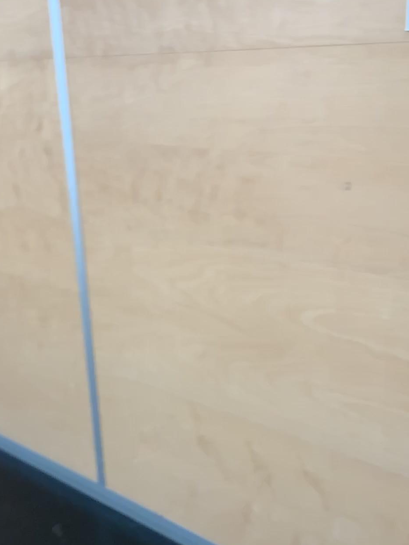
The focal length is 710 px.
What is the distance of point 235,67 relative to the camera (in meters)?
1.69

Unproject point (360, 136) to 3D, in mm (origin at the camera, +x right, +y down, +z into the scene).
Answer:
(335, -290, 1544)

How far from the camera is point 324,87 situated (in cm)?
157

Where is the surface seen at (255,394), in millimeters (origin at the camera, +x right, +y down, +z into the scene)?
(138, 330, 1916)

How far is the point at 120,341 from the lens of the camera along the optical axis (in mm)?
2207

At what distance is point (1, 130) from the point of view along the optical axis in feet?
7.54

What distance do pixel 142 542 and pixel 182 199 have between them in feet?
3.93

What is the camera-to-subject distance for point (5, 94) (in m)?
2.23

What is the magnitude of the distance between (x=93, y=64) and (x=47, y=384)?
115cm

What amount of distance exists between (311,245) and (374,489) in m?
0.63

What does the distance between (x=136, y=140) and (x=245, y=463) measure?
3.13 feet

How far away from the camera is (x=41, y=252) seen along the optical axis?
2345 mm

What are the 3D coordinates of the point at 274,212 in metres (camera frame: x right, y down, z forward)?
(0.17, -0.14, 1.73)

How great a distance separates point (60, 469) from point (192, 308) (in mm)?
1032

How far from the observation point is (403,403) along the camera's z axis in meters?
1.64

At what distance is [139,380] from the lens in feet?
7.21

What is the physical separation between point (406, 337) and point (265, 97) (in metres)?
0.64

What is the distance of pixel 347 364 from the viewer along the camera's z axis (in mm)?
1712
